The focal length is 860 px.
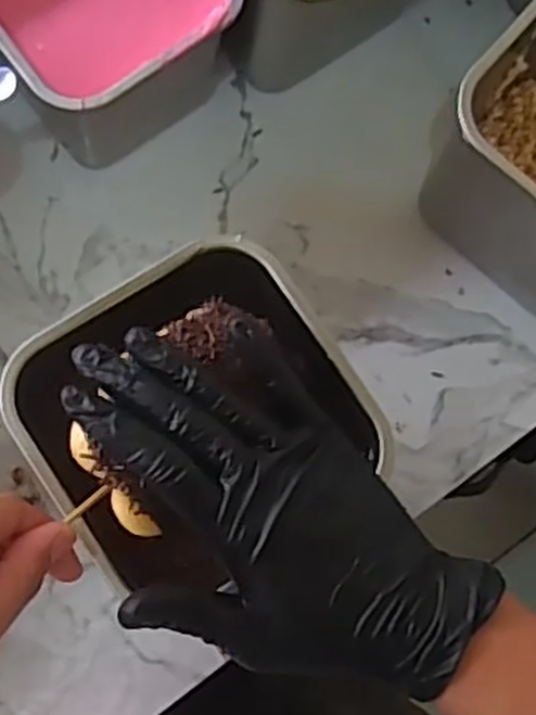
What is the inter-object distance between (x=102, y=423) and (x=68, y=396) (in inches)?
0.62

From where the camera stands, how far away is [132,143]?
0.499 meters

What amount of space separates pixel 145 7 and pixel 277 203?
0.408 feet

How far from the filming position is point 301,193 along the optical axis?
0.521 metres

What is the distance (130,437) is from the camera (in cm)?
30.0

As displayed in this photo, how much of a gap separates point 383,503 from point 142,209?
0.814 ft

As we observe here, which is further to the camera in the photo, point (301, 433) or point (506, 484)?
point (506, 484)

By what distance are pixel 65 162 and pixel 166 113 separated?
2.55 inches

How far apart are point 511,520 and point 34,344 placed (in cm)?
114.2

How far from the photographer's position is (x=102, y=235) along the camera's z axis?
0.496m

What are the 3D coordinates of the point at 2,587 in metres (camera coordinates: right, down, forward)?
(-0.087, 0.075, 0.268)

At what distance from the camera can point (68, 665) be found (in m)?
0.431

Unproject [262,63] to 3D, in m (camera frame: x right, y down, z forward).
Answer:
(-0.005, -0.160, 0.502)

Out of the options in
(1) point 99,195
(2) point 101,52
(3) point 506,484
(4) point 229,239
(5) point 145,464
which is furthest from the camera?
(3) point 506,484

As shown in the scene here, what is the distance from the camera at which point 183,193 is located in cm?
50.8

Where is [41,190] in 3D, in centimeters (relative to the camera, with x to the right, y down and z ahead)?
(-13.0, -9.3, 49.9)

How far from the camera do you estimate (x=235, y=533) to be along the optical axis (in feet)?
0.981

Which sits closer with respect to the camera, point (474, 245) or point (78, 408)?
point (78, 408)

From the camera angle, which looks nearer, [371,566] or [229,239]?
[371,566]

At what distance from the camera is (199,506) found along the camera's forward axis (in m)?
0.300

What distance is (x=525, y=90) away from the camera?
52.9 centimetres

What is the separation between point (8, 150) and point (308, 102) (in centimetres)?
17.8

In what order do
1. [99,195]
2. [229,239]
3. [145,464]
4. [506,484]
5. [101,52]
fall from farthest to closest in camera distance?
[506,484], [99,195], [101,52], [229,239], [145,464]
